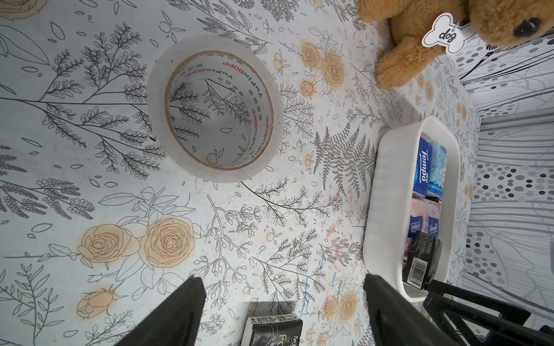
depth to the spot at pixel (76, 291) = 13.4 centimeters.
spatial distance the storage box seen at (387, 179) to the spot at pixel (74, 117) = 33.5 centimeters.
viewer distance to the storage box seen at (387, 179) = 28.5 centimeters.
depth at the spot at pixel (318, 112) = 25.0 centimeters.
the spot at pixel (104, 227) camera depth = 14.2 centimeters.
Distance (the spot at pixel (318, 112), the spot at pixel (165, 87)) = 17.8 centimeters.
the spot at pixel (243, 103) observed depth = 19.6 centimeters.
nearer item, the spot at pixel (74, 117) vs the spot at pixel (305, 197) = The spot at pixel (74, 117).
